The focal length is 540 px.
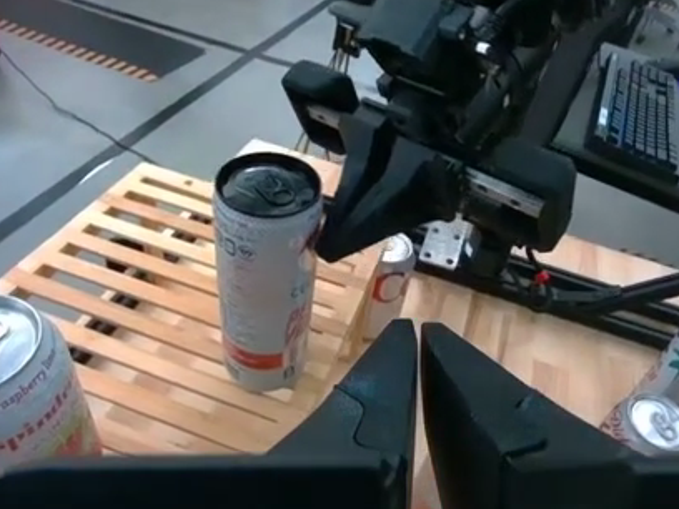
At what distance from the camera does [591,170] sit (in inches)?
34.59

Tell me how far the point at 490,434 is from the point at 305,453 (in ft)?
0.071

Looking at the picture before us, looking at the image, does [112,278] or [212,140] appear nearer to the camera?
[112,278]

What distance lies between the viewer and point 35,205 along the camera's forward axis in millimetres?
1991

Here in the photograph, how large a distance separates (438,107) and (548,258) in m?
0.542

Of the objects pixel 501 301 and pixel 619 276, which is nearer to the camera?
pixel 501 301

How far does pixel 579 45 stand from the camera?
542 mm

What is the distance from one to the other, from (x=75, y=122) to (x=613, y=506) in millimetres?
2706

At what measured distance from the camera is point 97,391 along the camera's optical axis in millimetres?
351

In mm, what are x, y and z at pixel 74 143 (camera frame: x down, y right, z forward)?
(-461, -1100, 2291)

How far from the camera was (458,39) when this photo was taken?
239 millimetres

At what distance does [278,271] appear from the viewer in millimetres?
284

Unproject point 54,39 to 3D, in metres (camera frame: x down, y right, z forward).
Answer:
(-1.150, -1.516, 2.929)

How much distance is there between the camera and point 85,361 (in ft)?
1.293

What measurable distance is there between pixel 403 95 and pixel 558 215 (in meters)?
0.106

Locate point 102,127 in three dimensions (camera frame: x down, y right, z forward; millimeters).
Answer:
(-556, -1030, 2396)

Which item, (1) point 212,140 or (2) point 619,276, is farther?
(1) point 212,140

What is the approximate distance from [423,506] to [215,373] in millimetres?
220

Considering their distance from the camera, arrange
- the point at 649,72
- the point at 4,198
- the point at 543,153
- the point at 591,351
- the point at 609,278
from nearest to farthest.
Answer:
the point at 543,153 < the point at 591,351 < the point at 609,278 < the point at 649,72 < the point at 4,198

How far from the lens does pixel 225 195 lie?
271mm

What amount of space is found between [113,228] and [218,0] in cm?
361.4

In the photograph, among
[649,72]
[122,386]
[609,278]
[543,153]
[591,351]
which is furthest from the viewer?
[649,72]

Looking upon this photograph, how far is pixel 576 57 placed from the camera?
548 mm
